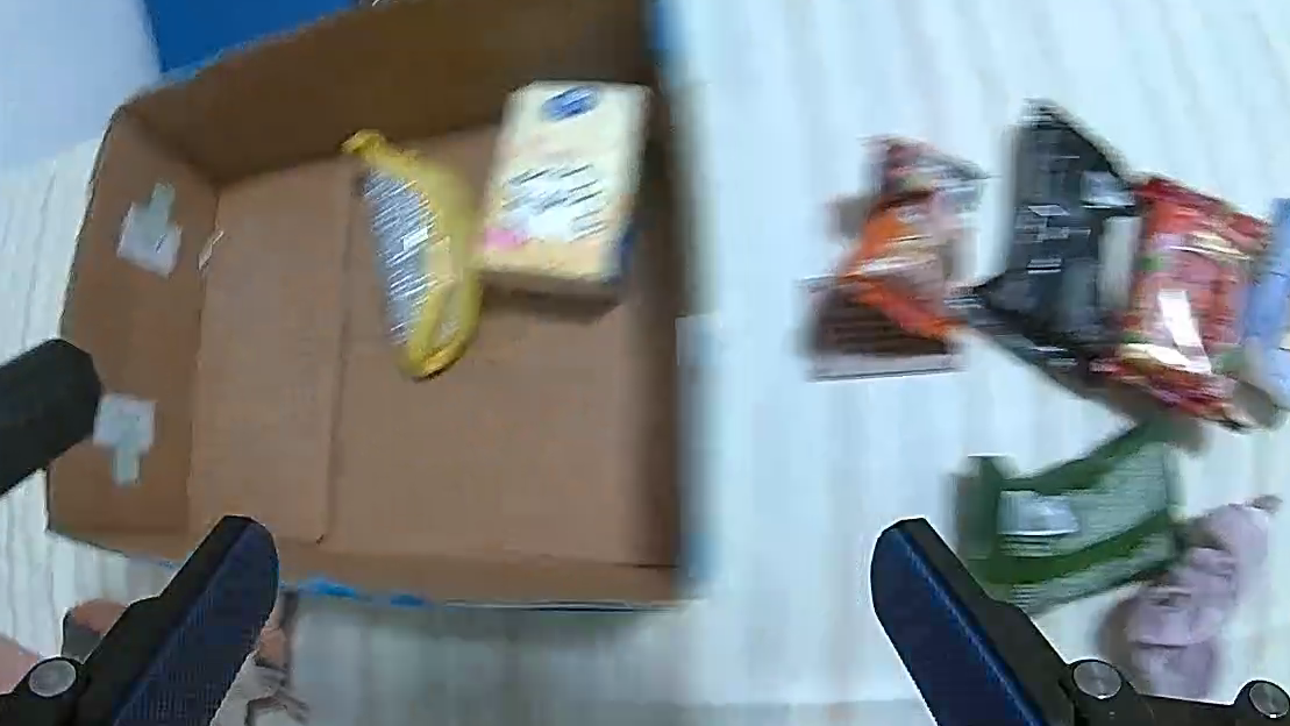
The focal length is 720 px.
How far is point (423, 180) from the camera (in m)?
0.337
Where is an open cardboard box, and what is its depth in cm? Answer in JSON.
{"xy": [485, 460], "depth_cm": 33.2}
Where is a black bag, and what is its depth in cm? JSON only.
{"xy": [1055, 239], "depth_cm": 26.5}
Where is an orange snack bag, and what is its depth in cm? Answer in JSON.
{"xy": [904, 250], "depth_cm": 26.4}
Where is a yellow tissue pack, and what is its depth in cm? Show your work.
Pixel: (567, 198)
Edges: (490, 175), (637, 197)
Size in pixels = √((637 − 490)² + (197 − 175)²) = 149 px
Actual size ≈ 6.6 cm
Depth = focal length × actual size ÷ size in pixels = 720 × 6.6 ÷ 149 = 31.9 cm
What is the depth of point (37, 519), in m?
0.441
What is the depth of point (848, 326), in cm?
30.7
